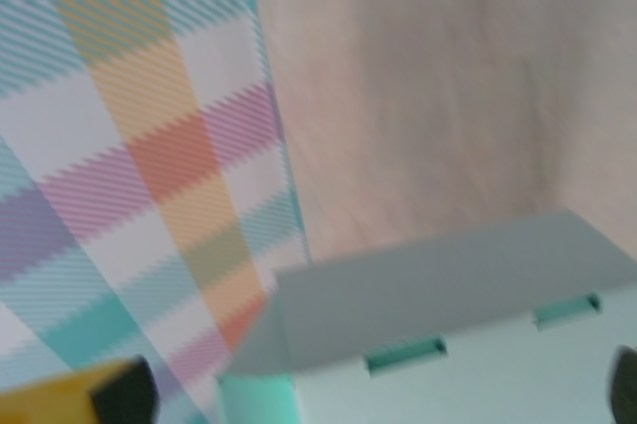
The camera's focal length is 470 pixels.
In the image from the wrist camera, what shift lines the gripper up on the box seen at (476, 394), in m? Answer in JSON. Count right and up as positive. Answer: {"right_m": 0.026, "up_m": -0.029}
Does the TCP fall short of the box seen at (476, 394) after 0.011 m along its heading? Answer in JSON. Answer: {"value": true}
